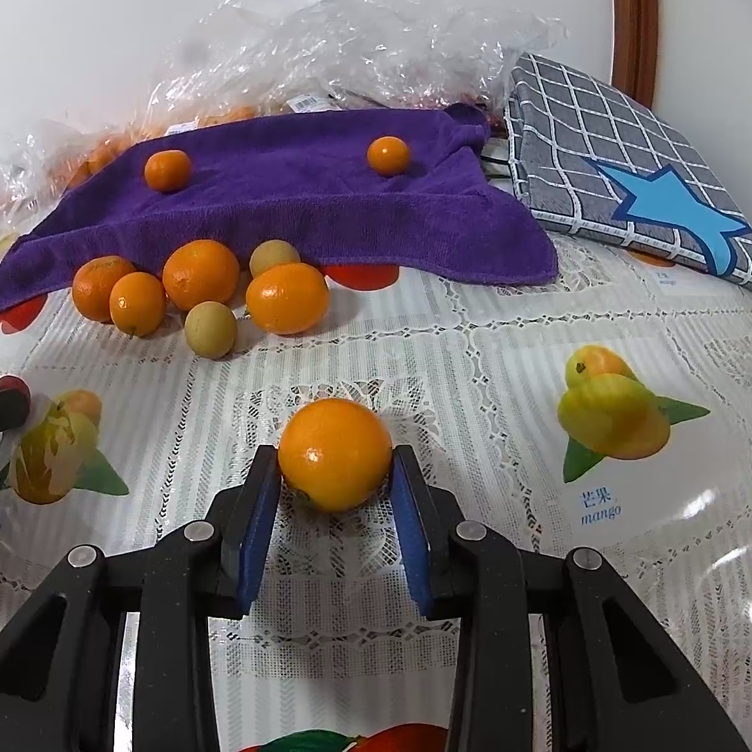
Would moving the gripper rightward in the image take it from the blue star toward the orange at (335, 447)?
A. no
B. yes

A

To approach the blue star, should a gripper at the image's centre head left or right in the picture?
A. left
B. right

B

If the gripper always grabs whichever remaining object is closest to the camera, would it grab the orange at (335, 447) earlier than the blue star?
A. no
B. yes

B

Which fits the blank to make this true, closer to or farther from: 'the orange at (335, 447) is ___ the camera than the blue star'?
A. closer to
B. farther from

A

